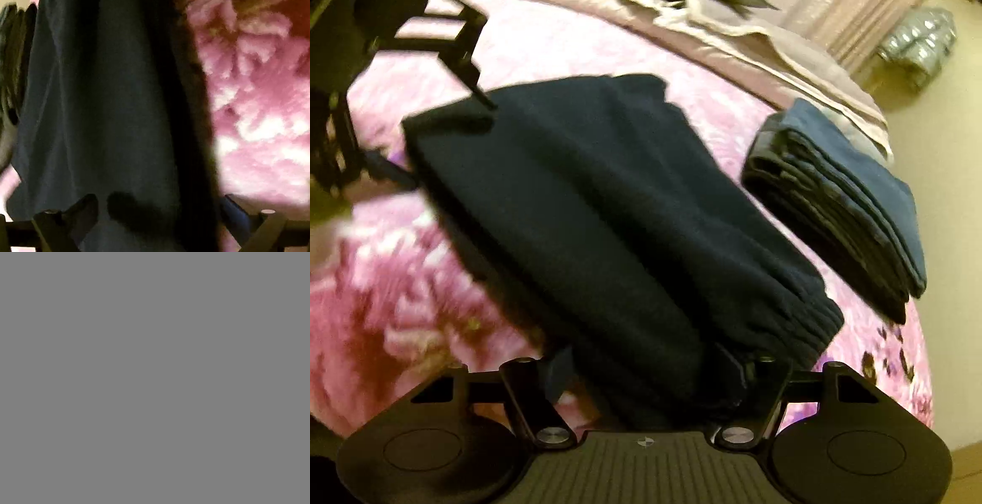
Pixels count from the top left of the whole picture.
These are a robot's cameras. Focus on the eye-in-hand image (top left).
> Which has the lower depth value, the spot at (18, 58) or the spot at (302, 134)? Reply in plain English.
Looking at the spot at (18, 58) and the spot at (302, 134), the camera sits closer to the spot at (302, 134).
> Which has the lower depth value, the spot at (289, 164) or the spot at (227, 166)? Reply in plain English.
Looking at the spot at (289, 164) and the spot at (227, 166), the camera sits closer to the spot at (289, 164).
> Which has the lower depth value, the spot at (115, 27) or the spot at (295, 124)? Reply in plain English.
Looking at the spot at (115, 27) and the spot at (295, 124), the camera sits closer to the spot at (295, 124).
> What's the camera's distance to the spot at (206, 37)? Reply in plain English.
The estimated depth of the spot at (206, 37) from the camera is 0.179 m.
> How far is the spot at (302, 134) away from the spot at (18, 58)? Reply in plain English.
As the crow flies, the spot at (302, 134) to the spot at (18, 58) is 0.503 m.
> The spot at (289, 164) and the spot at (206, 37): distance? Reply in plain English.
The vector from the spot at (289, 164) to the spot at (206, 37) has a length of 0.107 m.
